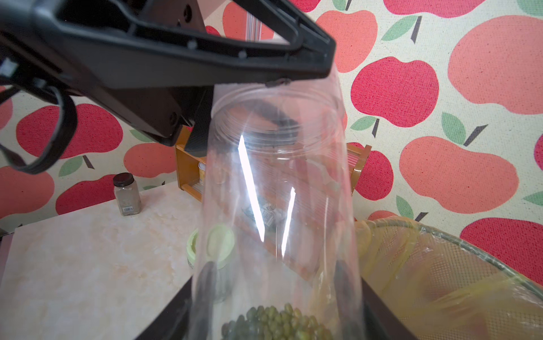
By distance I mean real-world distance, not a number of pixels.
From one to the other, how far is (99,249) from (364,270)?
563 millimetres

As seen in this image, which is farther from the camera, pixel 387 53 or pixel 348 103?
pixel 348 103

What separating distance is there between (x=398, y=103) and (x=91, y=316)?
2.437 feet

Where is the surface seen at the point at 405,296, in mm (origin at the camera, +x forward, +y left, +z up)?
(278, -195, -181)

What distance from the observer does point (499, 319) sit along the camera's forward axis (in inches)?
8.93

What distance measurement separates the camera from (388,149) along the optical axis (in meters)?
0.483

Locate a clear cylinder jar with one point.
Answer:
(276, 182)

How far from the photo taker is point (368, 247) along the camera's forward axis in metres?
0.244

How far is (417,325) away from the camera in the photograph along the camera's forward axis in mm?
285

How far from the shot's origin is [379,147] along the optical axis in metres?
0.498

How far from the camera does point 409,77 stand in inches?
16.76

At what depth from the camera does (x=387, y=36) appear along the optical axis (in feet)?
1.437

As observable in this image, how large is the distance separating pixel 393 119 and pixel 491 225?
0.276m

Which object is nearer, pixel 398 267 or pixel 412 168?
pixel 398 267

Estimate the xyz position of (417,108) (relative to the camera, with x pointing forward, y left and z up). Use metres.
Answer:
(0.427, -0.326, 0.116)

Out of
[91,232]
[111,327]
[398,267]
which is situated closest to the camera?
[398,267]

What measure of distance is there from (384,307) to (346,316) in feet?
0.061

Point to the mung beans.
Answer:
(273, 322)

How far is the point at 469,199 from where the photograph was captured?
39.9cm
